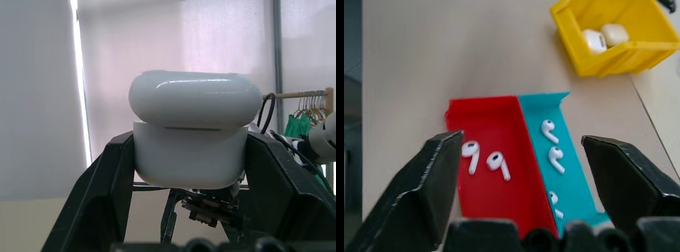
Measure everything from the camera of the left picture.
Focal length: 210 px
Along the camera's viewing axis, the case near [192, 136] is 3.4 inches out.
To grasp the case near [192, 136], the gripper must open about 1.9 inches.
